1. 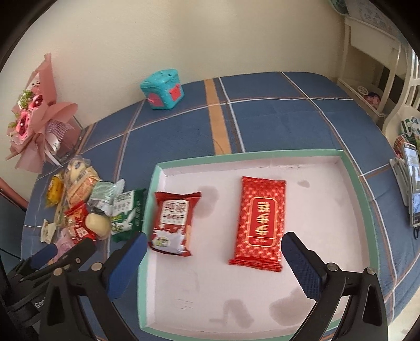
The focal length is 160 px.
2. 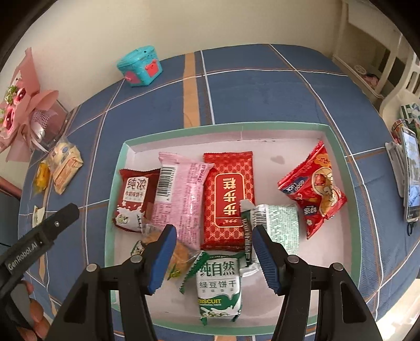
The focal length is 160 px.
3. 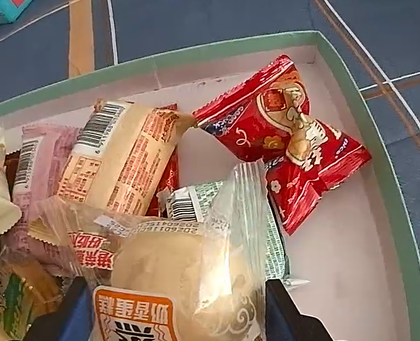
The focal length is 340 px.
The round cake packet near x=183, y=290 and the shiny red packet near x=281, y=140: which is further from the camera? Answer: the shiny red packet
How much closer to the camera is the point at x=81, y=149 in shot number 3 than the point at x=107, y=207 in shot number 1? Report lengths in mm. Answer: 54 mm
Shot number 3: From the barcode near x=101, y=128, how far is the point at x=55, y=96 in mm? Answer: 97 mm
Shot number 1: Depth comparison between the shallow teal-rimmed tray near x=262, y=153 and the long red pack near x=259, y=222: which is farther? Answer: the shallow teal-rimmed tray
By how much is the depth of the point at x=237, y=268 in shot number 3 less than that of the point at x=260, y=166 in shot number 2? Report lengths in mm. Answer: 88 mm
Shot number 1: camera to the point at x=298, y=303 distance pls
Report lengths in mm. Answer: 130 mm
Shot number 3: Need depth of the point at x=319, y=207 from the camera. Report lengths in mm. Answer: 191 mm
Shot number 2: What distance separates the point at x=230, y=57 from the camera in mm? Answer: 296 mm
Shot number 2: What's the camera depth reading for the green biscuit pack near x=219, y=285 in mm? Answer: 127 mm
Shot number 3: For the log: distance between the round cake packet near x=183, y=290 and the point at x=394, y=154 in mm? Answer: 177 mm
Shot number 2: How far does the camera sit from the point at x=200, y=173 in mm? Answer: 168 mm
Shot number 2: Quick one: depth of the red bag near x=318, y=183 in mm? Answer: 123 mm
